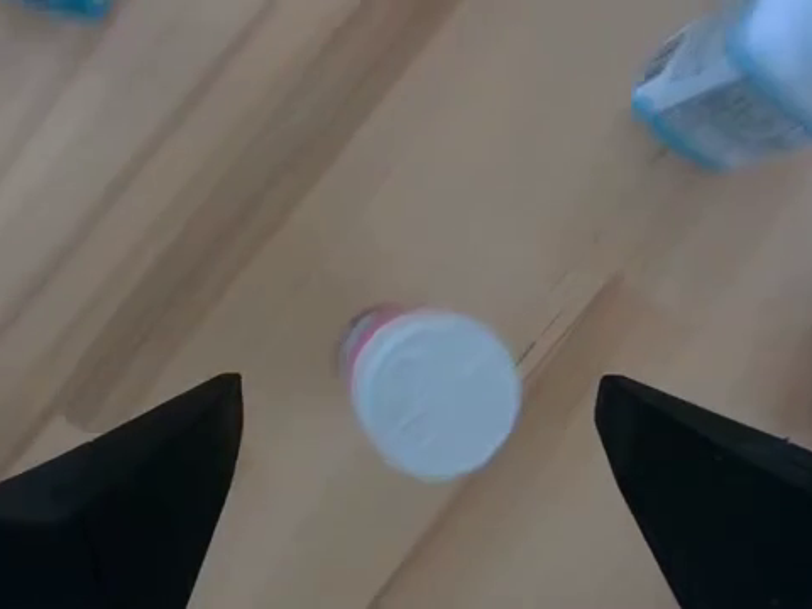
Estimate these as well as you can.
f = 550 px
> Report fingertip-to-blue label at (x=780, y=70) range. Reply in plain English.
The straight-line distance between the gripper tips and the blue label at (x=780, y=70) is 138 millimeters.
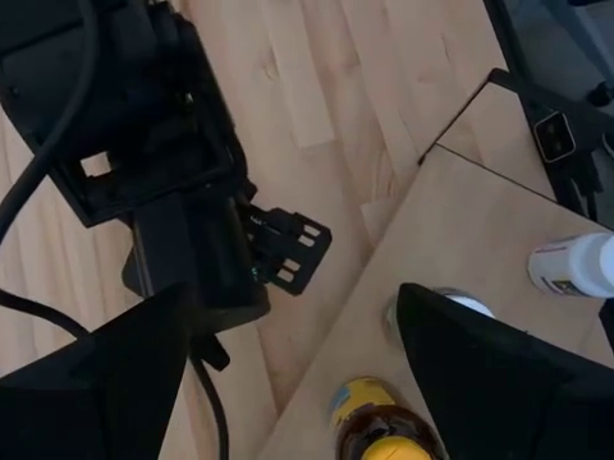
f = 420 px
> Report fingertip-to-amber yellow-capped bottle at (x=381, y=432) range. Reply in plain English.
The straight-line distance between the gripper tips and the amber yellow-capped bottle at (x=381, y=432) is 201 millimeters.
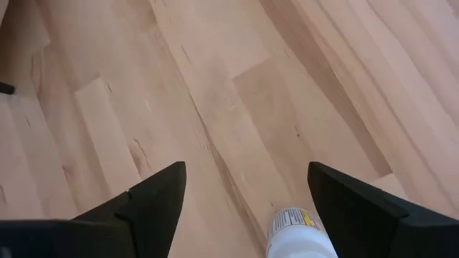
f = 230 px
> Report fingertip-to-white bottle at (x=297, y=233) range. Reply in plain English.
The straight-line distance between the gripper tips and the white bottle at (x=297, y=233) is 83 millimeters.
